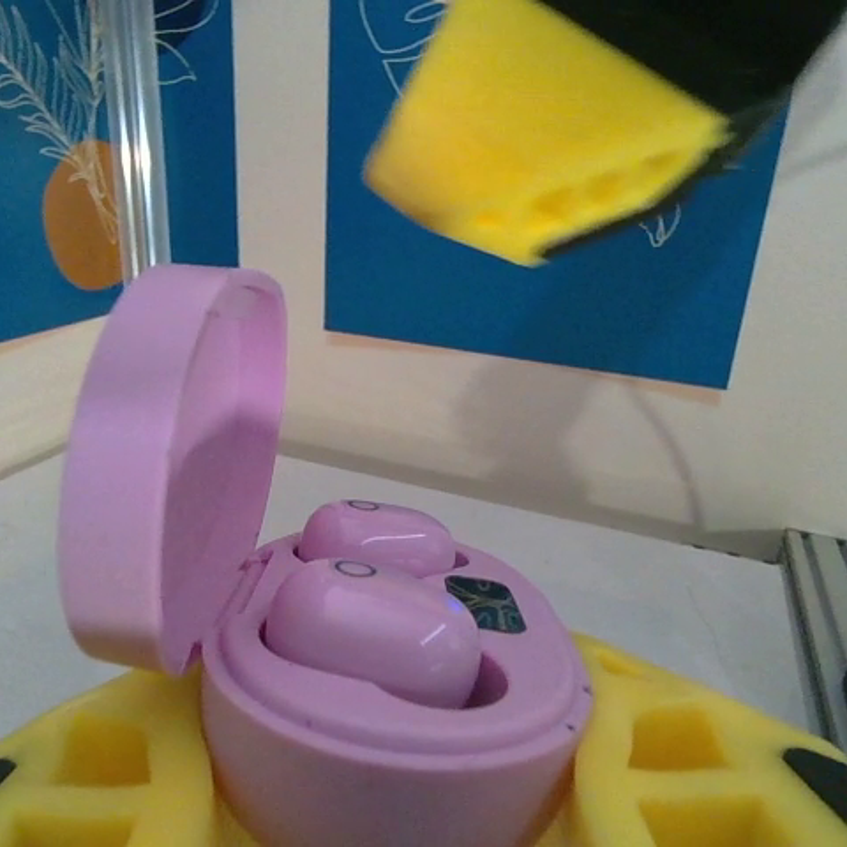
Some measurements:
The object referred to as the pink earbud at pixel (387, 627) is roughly 19 mm long.
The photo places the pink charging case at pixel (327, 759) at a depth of 53 mm.
